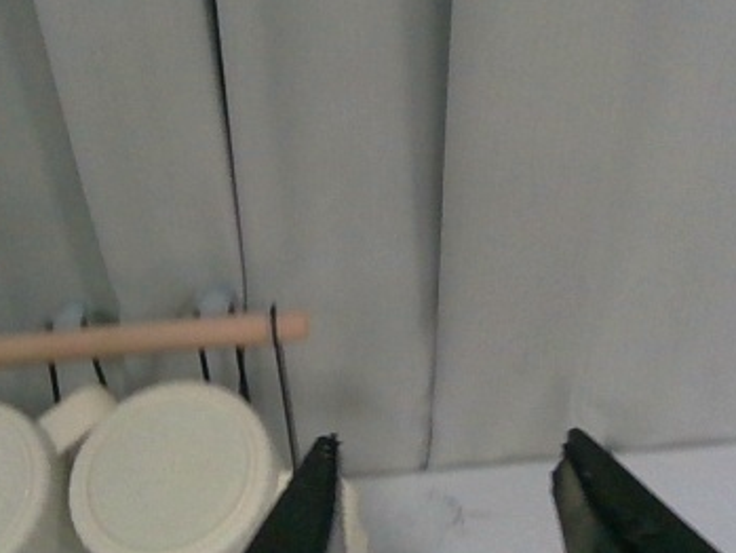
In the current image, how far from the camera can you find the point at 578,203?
0.40m

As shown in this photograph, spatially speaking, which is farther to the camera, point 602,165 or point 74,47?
point 602,165

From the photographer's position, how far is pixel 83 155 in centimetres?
35.1

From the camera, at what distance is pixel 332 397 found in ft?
1.51

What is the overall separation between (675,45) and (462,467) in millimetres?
274

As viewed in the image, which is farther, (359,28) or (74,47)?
(359,28)

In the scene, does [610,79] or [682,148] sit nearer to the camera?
[610,79]

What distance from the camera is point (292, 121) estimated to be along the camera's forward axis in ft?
1.18

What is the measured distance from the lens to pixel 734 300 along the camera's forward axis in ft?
1.46

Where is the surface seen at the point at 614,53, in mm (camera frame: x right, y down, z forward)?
(105, -95, 357)

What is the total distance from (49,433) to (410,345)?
0.639 feet

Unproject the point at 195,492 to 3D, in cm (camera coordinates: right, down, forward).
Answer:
(-6.0, 7.5, 29.0)

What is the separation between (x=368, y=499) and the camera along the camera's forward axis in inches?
19.75

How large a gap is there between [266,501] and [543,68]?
0.686 feet

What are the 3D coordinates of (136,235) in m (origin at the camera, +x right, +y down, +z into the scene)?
(-0.105, -0.019, 0.377)

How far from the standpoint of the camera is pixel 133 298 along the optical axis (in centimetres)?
39.7

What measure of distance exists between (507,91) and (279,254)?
0.417ft

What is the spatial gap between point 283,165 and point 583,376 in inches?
8.37

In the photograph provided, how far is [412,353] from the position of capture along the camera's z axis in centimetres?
44.7

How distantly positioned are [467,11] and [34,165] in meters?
0.20

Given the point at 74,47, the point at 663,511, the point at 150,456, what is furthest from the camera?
the point at 74,47

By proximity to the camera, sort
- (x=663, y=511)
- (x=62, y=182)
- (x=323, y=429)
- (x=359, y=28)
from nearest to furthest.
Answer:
(x=663, y=511) < (x=359, y=28) < (x=62, y=182) < (x=323, y=429)

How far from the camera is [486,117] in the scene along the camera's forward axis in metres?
0.37
